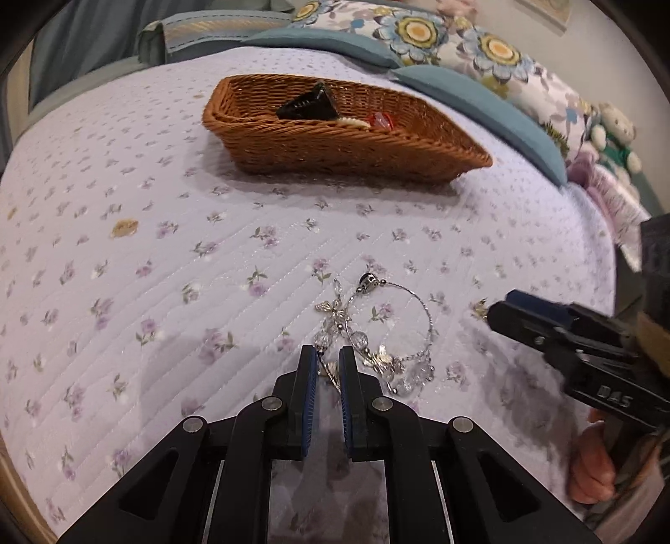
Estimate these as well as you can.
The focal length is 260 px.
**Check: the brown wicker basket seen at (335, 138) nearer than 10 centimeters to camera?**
No

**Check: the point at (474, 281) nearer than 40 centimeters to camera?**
Yes

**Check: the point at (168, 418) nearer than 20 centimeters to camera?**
Yes

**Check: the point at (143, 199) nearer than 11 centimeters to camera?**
No

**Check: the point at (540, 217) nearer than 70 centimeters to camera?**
Yes

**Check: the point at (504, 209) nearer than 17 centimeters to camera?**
No

